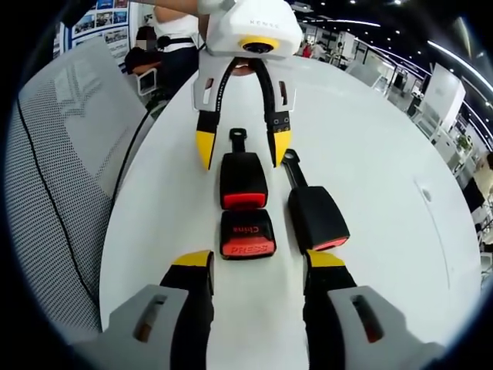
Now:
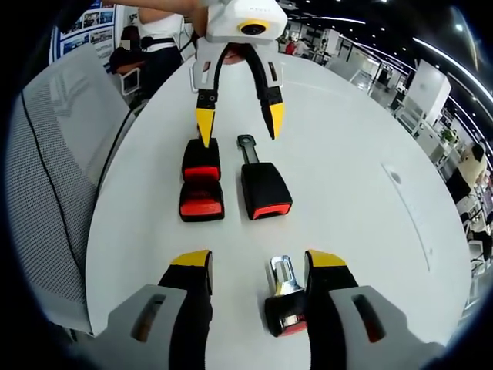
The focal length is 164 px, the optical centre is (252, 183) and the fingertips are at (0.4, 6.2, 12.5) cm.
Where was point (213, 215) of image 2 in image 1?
[264, 254]
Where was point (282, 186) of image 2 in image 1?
[338, 216]
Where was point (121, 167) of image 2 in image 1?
[136, 173]
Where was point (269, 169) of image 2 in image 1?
[321, 194]
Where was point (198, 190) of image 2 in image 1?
[244, 225]
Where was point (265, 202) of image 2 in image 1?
[322, 235]
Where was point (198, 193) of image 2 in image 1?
[244, 228]
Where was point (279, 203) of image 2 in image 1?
[337, 237]
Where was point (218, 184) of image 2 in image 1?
[266, 213]
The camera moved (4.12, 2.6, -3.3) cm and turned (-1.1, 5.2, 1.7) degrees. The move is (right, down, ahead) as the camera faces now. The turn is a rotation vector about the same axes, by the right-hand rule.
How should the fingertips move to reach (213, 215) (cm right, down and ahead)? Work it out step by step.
Same point in image 1: (264, 254)
Lens distortion: small
Corrected for the turn = (264, 254) rotated by (1.1, -5.2, -1.7) degrees = (251, 250)
Parallax in x = 251 - 213 = 38 px
Pixels from centre = 251 - 252 = -1 px
Depth = (focal length * move right - pixels from centre * move ahead) / parallax = (164 * 4.12 - (-1) * (-3.3)) / 38 = (675.68 - 3.3) / 38 = 672.38 / 38 = 17.7 cm
Right of the camera = (x - centre x) * depth / focal length = (213 - 252) * 17.7 / 164 = -4.2 cm
Down from the camera = (y - centre y) * depth / focal length = (215 - 183) * 17.7 / 164 = 3.5 cm
Offset = (right, down, depth) - fingertips = (-4.2, 3.5, 17.7) - (0.4, 6.2, 12.5) = (-4.6, -2.7, 5.2) cm
Is that point where the fingertips would close? no
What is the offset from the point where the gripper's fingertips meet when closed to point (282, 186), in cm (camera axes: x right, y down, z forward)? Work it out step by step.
Same point in image 1: (338, 216)
Lens distortion: too large to triangulate
Estimated depth ~ 19.3 cm
Right of the camera = (x - centre x) * depth / focal length = (282 - 252) * 19.3 / 164 = 3.5 cm
Down from the camera = (y - centre y) * depth / focal length = (186 - 183) * 19.3 / 164 = 0.4 cm
Offset = (right, down, depth) - fingertips = (3.5, 0.4, 19.3) - (0.4, 6.2, 12.5) = (3.1, -5.8, 6.8) cm
Is that point where the fingertips would close? no
